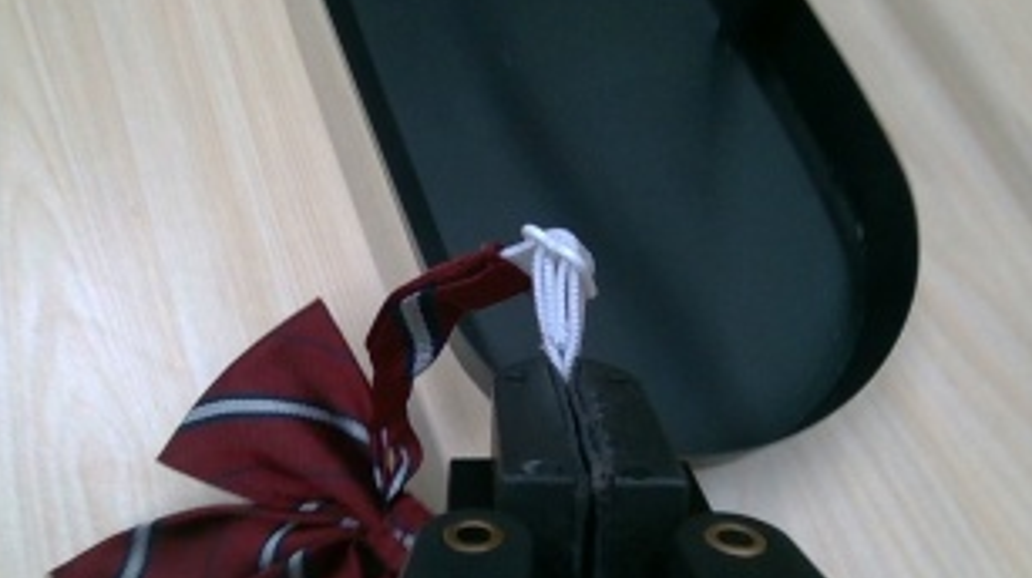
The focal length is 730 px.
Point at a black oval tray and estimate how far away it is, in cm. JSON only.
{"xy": [613, 99], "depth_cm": 26.6}
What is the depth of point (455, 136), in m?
0.259
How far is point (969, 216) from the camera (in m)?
0.265
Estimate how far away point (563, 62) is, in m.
0.270
